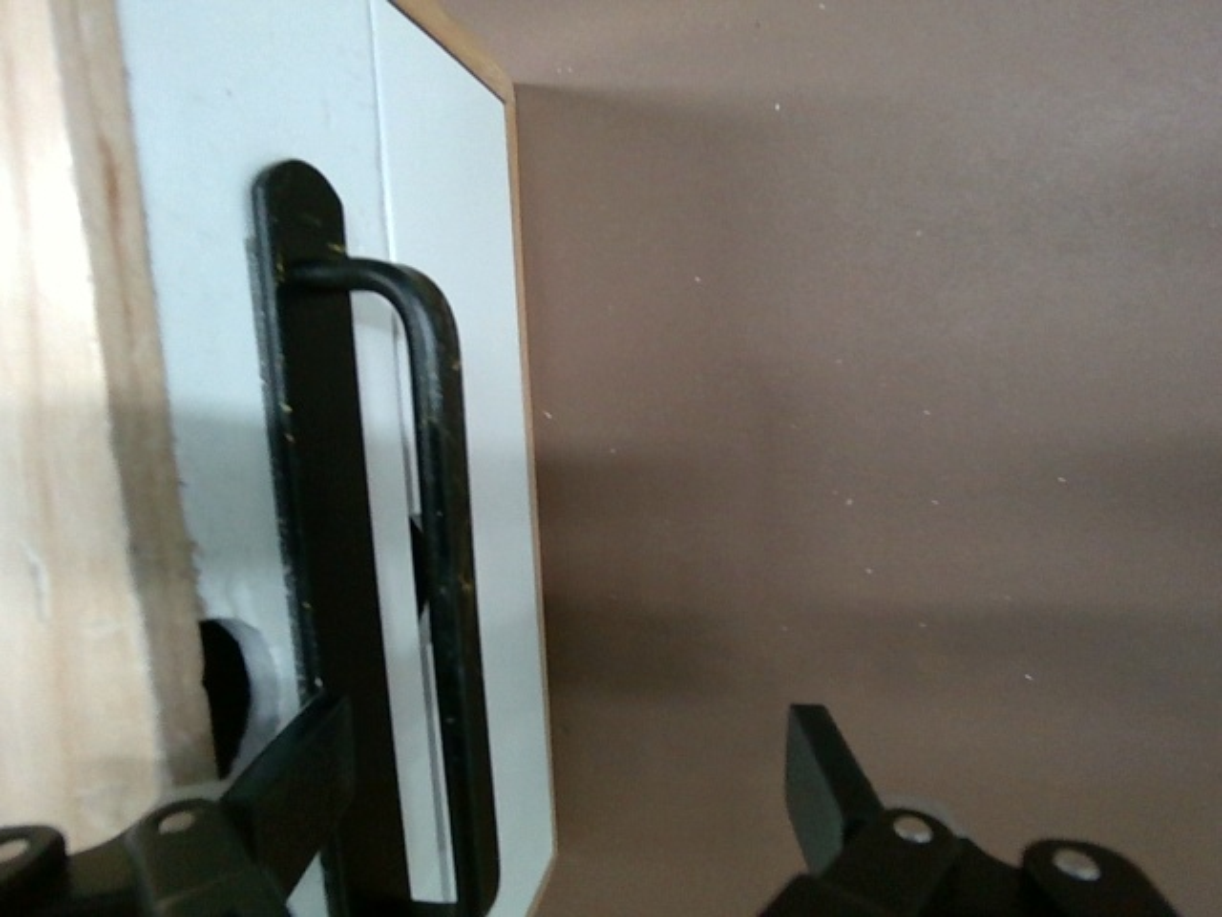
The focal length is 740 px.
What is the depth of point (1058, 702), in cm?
29.3
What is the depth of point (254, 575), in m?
0.144
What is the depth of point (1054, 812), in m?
0.300
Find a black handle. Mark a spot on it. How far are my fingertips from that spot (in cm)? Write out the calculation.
Where the fingertips would meet: pixel (570, 746), depth ≈ 16.4 cm
Black handle: pixel (312, 276), depth ≈ 15.1 cm
Ahead = object depth − fingertip depth = 15.1 − 16.4 = -1.3 cm
Right of the fingertips ≈ -5.2 cm
Down from the fingertips ≈ -10.1 cm
Total distance = √(ahead² + right² + down²) = √((-1.3)² + (-5.2)² + (-10.1)²) = 11.4 cm
